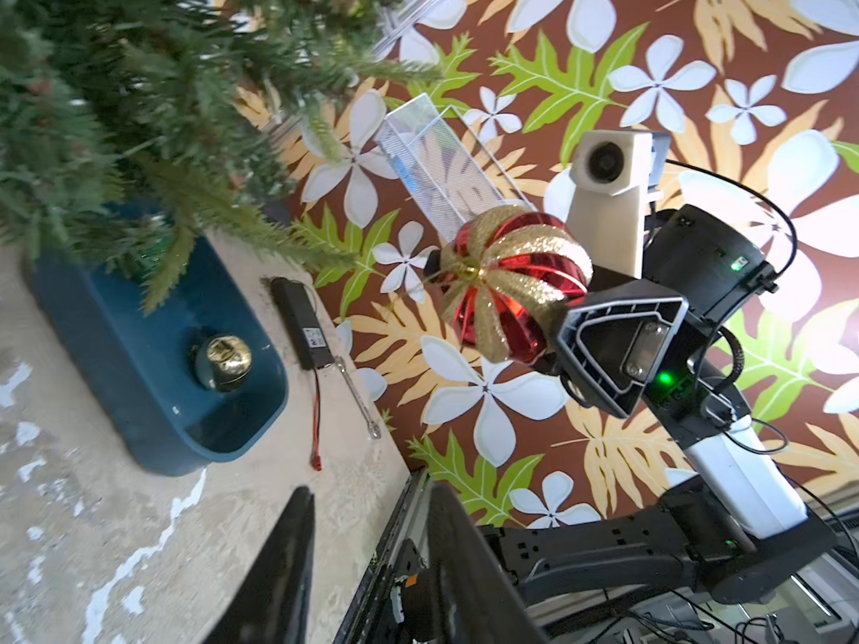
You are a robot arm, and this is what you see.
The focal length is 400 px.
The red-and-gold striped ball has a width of 2.5 inches.
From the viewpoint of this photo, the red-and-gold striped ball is 6.9 inches away.
